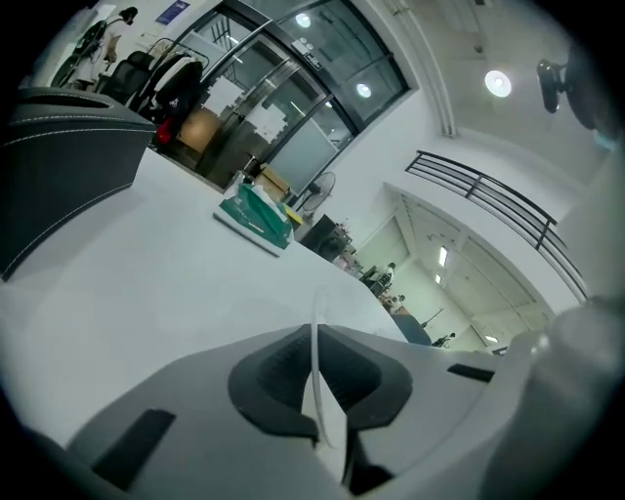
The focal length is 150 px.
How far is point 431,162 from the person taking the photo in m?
2.52

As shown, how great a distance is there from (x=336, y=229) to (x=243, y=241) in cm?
233.9

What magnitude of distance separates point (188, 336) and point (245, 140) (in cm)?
283.1

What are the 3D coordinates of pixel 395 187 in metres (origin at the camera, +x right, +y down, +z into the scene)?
(1.913, -1.460, 2.920)

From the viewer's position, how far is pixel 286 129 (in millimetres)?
2053

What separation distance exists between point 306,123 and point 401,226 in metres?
3.99

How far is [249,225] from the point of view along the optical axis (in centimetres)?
26.2

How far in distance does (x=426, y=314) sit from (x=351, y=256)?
4290 millimetres

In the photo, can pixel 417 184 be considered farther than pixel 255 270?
Yes

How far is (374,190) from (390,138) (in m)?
1.21

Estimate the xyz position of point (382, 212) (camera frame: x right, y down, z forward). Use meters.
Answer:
(1.888, -1.065, 3.641)

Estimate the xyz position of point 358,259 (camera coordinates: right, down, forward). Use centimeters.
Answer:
(148.8, 22.3, 450.1)

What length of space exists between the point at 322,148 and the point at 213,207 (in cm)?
296.2

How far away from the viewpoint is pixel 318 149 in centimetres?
248.7

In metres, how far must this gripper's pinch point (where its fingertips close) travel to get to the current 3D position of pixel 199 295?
0.13

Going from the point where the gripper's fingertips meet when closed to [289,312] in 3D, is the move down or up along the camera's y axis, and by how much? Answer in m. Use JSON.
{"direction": "down", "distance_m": 0.040}

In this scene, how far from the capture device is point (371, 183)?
2.96 m

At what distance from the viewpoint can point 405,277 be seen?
5695 mm

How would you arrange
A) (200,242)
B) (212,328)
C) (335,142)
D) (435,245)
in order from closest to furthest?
(212,328) < (200,242) < (335,142) < (435,245)

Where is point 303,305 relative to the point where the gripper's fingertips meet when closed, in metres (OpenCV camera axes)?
(-0.023, 0.043, 0.150)

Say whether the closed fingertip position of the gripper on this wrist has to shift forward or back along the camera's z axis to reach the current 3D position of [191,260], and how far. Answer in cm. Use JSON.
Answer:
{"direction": "forward", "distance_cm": 4.1}

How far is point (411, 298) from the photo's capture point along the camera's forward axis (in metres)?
5.28

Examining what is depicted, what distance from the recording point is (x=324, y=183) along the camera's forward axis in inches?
103.84

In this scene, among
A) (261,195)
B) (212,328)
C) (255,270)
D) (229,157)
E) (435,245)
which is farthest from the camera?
(435,245)

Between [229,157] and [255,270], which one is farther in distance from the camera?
[229,157]

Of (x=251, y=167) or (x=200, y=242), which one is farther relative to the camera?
(x=251, y=167)

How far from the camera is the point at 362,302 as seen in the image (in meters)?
0.55
